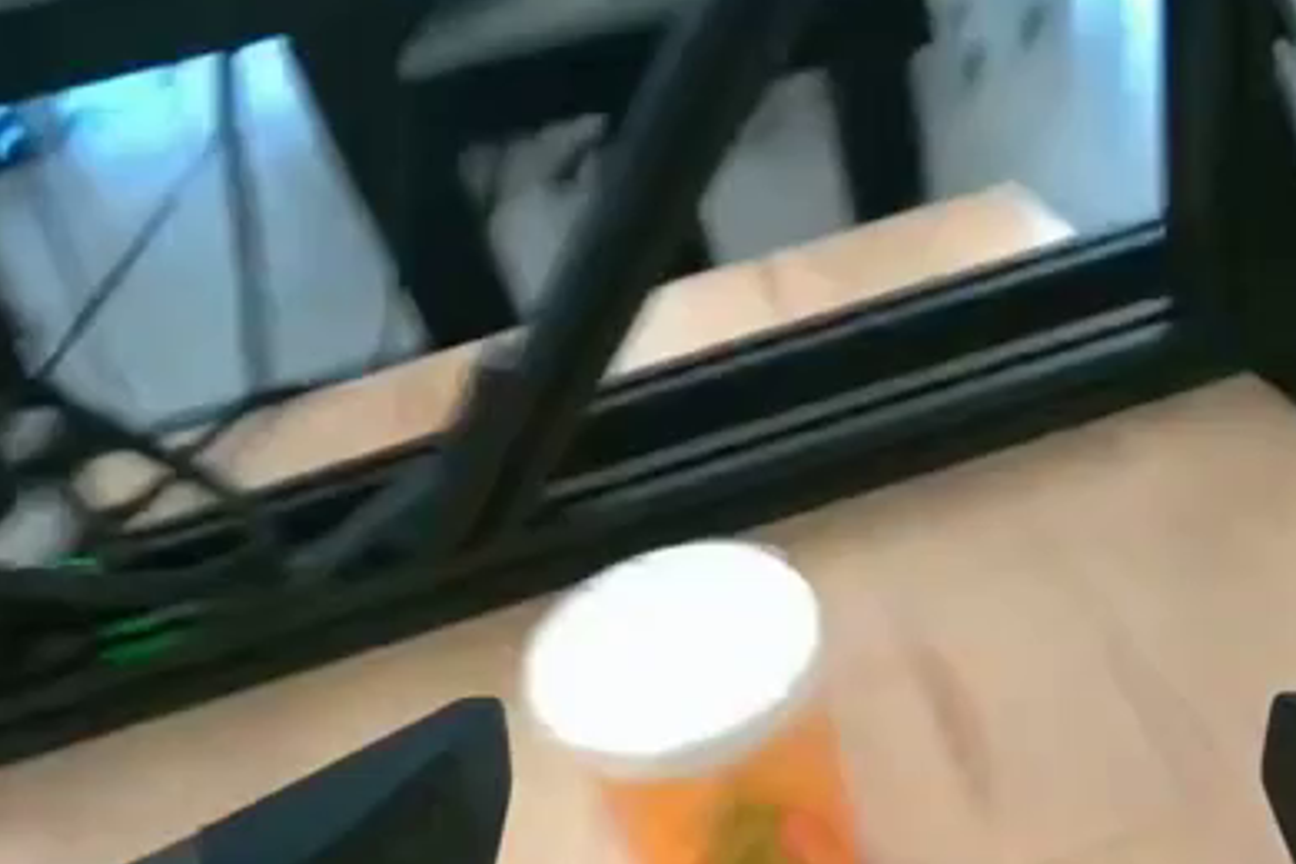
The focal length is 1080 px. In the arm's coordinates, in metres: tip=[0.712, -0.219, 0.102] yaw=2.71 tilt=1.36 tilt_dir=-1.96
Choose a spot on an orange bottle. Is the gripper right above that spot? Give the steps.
Orange bottle: pixel (679, 646)
Where the gripper would land: below the picture
Offset right in the picture ~ -0.031 m
Offset up in the picture ~ 0.044 m
Picture right, in the arm's axes = (cos(yaw), sin(yaw)) = (cos(2.71), sin(2.71)) = (-0.908, 0.418)
Picture up, in the arm's axes = (-sin(yaw), cos(yaw)) = (-0.418, -0.908)
Move = offset right * picture right + offset up * picture up = -0.031 * (-0.908, 0.418) + 0.044 * (-0.418, -0.908) = (0.010, -0.053) m
Goal = tip + move = (0.712, -0.219) + (0.010, -0.053) = (0.722, -0.272) m
Length of the move = sqrt(0.010**2 + (-0.053)**2) = 0.054 m
Lined up (within 0.02 m)? 0.054 >= 0.02, so no
